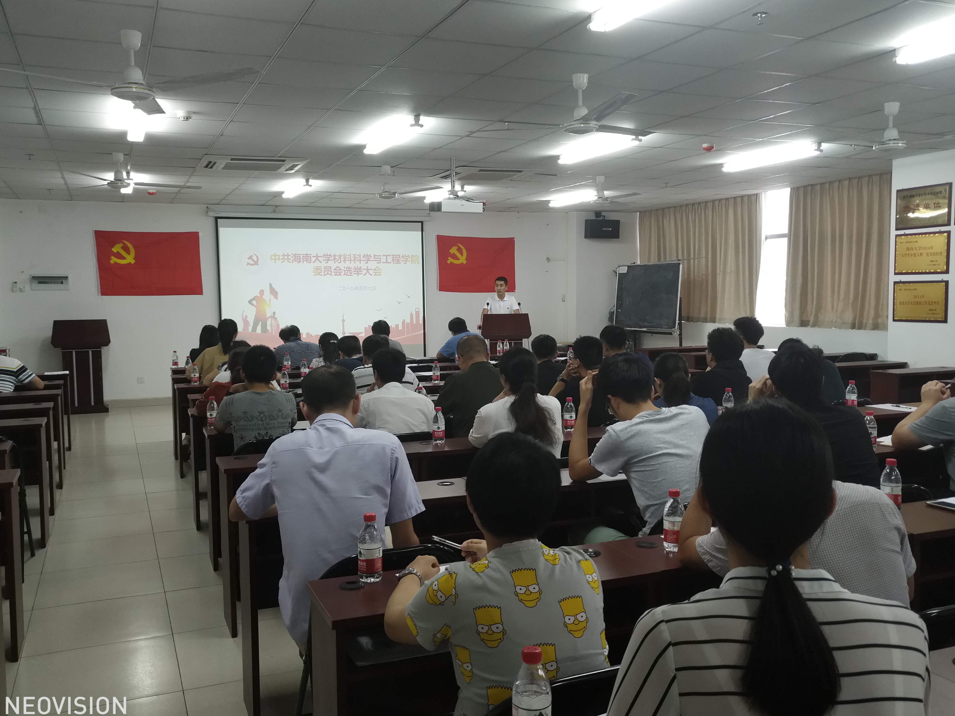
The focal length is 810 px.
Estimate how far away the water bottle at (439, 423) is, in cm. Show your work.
Edges: (438, 406), (438, 443)
Real size ≈ 19.4 cm
Size in pixels = 443 - 406 = 37 px
Distance from the camera = focal length * real size / size in pixels = 810 * 19.4 / 37 = 424.7 cm
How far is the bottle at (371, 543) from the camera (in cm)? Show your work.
Edges: (370, 512), (369, 582)
Real size ≈ 19.4 cm
Size in pixels = sqrt((370 - 369)^2 + (582 - 512)^2) = 70 px
Distance from the camera = focal length * real size / size in pixels = 810 * 19.4 / 70 = 224.5 cm
